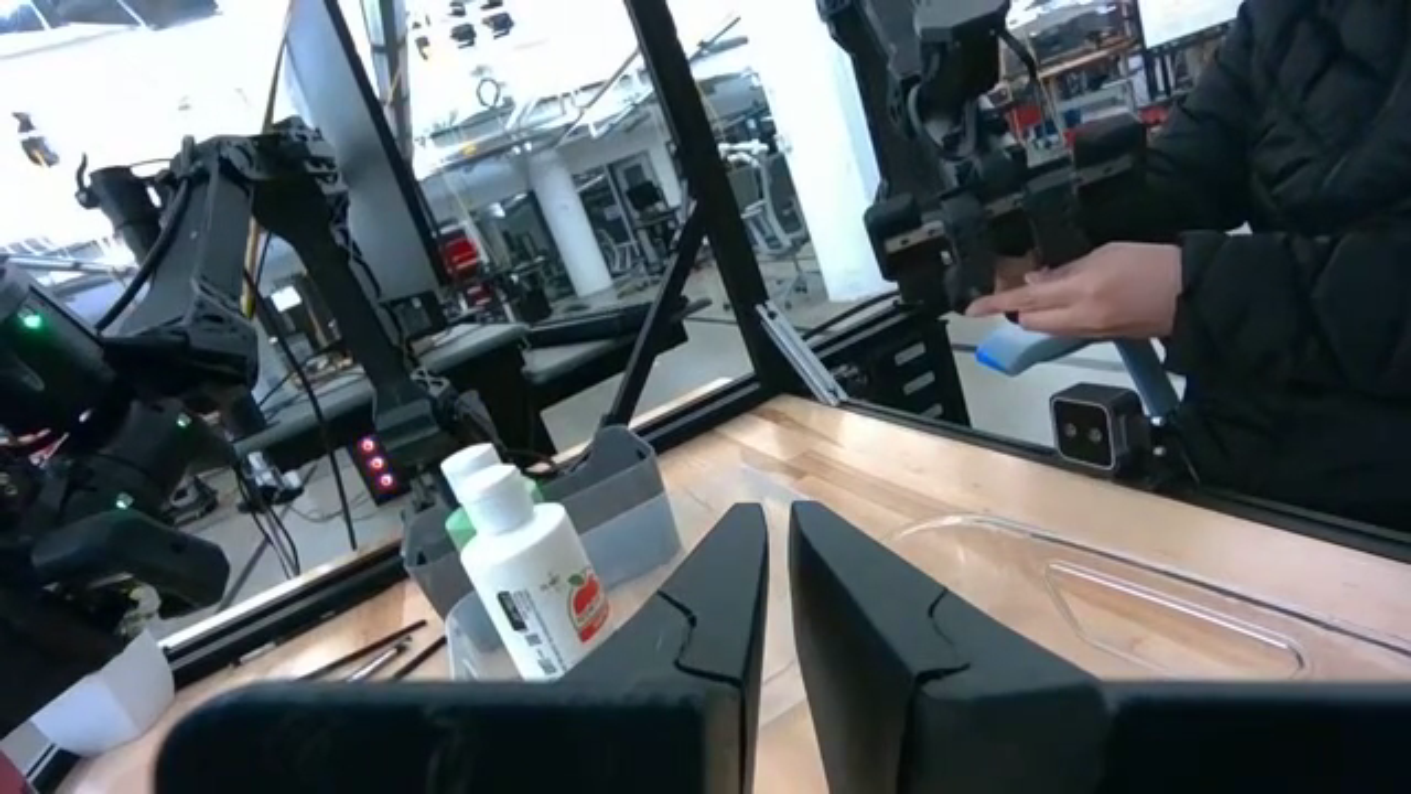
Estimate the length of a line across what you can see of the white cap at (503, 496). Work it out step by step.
Actual span ≈ 2.8 cm
Endpoints: (467, 515), (526, 485)
Apparent span = √((526 - 467)² + (515 - 485)²) = 66 px
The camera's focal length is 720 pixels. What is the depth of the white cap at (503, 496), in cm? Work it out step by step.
Distance = focal length × actual span / apparent span = 720 × 2.8 / 66 = 30.5 cm
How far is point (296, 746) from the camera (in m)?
0.035
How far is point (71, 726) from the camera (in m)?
0.537
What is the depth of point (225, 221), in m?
0.483
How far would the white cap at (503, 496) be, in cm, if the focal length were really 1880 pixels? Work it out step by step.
Distance = focal length × actual span / apparent span = 1880 × 2.8 / 66 = 79.8 cm
